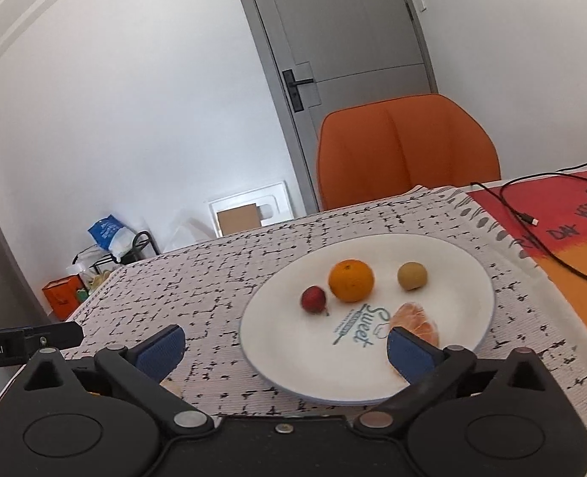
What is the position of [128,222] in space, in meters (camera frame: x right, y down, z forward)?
(-1.088, -0.118, 1.900)

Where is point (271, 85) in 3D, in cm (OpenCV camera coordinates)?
(-10.9, -80.4, 152.3)

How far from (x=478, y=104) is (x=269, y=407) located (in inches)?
54.68

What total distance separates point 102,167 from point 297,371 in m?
2.050

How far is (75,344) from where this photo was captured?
179 mm

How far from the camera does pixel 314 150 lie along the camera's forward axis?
165.2 cm

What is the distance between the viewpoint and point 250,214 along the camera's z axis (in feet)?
5.795

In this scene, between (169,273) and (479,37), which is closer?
(169,273)

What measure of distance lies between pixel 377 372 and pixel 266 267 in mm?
229

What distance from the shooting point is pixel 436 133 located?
0.722 metres

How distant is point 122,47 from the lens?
4.721 feet

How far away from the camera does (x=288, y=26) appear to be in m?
1.390

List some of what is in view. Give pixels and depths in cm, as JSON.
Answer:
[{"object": "red fruit", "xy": [314, 299], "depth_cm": 28.2}, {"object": "brownish-green round fruit", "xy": [412, 276], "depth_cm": 26.8}, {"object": "white plate", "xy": [466, 269], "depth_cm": 23.6}, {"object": "orange chair", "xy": [407, 150], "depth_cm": 75.4}]

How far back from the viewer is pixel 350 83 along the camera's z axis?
58.93 inches

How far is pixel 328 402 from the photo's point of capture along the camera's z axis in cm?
16.0

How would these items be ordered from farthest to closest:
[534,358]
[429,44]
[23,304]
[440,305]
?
[23,304] > [429,44] > [440,305] > [534,358]

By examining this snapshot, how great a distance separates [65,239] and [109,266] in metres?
0.532

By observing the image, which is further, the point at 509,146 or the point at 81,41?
the point at 81,41
